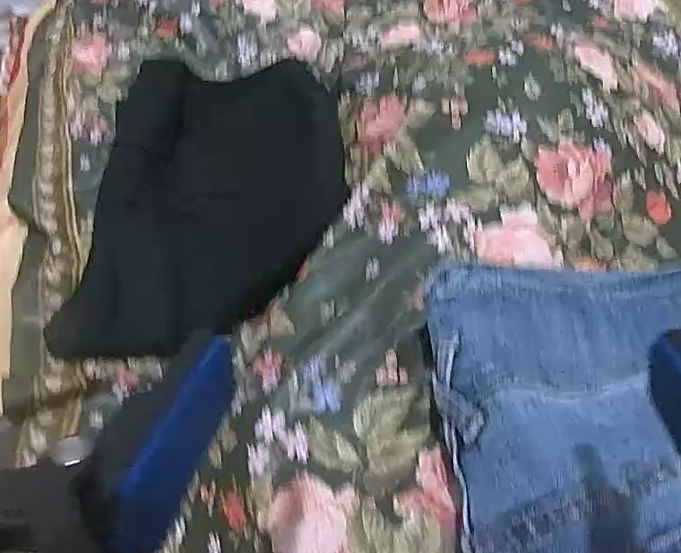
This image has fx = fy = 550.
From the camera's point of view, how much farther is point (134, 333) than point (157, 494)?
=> approximately 25.9 cm
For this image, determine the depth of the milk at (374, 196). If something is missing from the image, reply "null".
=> null
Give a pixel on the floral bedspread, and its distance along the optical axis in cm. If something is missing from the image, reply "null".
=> (511, 109), 34.2 cm
